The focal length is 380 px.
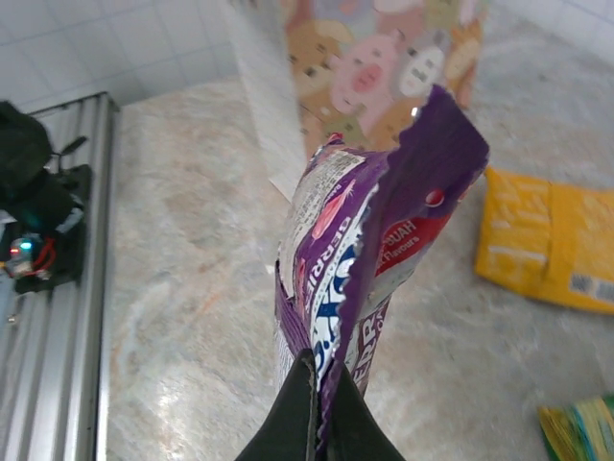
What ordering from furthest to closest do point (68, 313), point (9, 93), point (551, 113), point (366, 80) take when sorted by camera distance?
point (9, 93)
point (551, 113)
point (68, 313)
point (366, 80)

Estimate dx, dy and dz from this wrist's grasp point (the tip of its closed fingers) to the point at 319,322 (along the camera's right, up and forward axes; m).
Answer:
(0.000, 0.016, -0.019)

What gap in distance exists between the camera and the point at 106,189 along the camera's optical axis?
1.653 feet

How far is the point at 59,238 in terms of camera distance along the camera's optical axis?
43.2 centimetres

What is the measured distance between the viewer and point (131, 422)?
0.30 meters

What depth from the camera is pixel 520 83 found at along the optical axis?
52.6cm

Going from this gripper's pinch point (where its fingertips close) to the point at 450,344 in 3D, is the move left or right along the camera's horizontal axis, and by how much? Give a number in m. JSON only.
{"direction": "right", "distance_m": 0.113}

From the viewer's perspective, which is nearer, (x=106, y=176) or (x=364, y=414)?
(x=364, y=414)

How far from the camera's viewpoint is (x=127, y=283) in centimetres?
39.3

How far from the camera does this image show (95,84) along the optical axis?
25.75 inches

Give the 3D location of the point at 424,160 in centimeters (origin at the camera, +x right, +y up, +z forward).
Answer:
(2.4, 1.5, 7.8)

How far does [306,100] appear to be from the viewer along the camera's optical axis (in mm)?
277

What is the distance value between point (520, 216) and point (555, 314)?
9.0cm

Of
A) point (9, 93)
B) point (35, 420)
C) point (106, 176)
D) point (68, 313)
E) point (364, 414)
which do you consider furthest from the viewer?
point (9, 93)

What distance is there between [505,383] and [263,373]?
190 mm

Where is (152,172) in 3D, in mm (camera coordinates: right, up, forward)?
(-215, 79, 507)

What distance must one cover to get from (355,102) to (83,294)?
336 mm

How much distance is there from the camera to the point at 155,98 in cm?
63.4

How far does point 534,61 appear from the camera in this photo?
0.55m

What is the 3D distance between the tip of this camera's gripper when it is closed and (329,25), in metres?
0.23

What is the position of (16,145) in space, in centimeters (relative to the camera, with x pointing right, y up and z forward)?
(-28.6, 8.3, 36.1)

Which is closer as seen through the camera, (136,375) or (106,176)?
(136,375)

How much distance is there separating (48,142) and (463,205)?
0.45m

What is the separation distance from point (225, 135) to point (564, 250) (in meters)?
0.43

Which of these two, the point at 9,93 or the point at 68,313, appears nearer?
the point at 68,313

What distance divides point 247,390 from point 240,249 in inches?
5.83

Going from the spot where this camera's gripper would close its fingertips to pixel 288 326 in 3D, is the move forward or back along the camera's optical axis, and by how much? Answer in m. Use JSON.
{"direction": "forward", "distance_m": 0.026}
